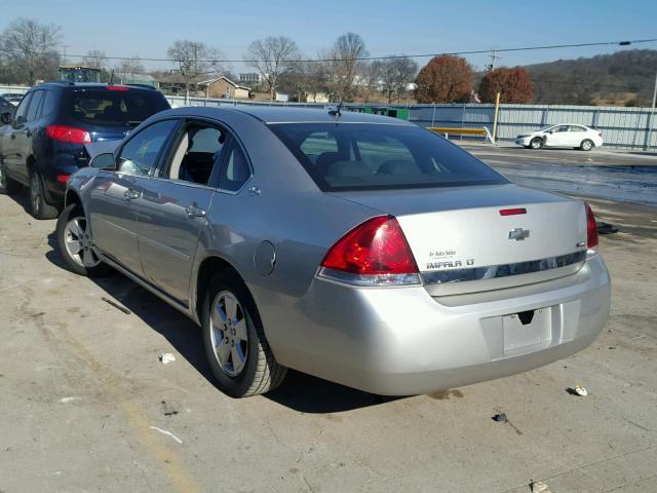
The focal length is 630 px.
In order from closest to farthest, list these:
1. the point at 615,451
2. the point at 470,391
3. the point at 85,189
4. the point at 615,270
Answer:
the point at 615,451 → the point at 470,391 → the point at 85,189 → the point at 615,270

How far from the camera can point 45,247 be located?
7172 millimetres

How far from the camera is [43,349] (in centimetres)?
424

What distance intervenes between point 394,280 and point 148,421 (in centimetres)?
156

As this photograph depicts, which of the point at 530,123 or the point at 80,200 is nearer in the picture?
the point at 80,200

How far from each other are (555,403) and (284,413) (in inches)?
61.9

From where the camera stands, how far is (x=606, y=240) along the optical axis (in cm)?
828

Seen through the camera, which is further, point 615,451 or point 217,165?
point 217,165

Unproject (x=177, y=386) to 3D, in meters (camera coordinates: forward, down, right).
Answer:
(3.74, 0.83, -0.90)

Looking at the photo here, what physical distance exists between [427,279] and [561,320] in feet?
2.69

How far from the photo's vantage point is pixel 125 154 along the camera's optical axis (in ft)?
16.8

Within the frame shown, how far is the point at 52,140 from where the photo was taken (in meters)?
7.66

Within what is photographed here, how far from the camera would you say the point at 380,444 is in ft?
10.4

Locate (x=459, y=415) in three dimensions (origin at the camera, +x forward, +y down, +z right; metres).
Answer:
(3.49, 0.93, 0.72)

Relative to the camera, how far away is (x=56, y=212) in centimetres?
852

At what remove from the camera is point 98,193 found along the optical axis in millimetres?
5180

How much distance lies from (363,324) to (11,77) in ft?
284

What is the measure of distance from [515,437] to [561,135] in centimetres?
3462

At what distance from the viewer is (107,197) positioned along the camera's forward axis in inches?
196

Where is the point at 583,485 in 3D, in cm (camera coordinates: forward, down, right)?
(286, 108, 115)

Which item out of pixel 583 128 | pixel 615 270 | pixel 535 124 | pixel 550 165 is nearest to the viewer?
pixel 615 270

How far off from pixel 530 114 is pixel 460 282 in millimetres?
41764

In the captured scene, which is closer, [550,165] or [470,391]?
[470,391]
